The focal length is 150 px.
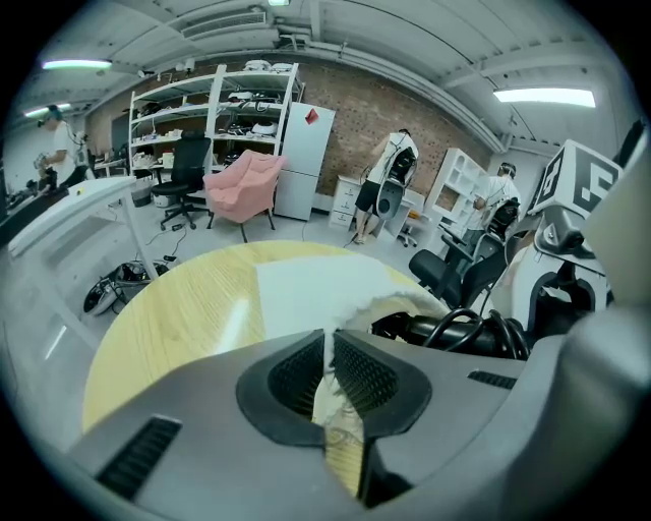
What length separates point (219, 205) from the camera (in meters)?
1.31

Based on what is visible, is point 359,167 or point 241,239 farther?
point 359,167

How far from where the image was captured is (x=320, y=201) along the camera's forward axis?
279.6 cm

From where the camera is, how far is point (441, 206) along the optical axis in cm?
276.6

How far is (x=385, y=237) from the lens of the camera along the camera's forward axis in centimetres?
264.1

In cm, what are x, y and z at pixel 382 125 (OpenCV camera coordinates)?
(95.5, -225.6, 206.6)

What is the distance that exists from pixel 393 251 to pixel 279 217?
1.89m

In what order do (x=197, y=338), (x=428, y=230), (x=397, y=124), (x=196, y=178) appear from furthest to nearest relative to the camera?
(x=428, y=230) > (x=397, y=124) > (x=196, y=178) > (x=197, y=338)

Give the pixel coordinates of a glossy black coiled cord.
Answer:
(463, 328)

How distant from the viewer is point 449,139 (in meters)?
2.10

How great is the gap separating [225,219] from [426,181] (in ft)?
11.85

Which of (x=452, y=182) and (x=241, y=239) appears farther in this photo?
(x=452, y=182)

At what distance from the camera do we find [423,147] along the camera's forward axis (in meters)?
2.23

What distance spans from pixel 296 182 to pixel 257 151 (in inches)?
38.00

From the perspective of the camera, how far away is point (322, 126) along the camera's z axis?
1.59 metres

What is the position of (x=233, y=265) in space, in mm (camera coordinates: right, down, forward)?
(-172, 14, 259)

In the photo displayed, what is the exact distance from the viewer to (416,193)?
2654mm

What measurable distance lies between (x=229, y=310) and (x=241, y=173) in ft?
6.58
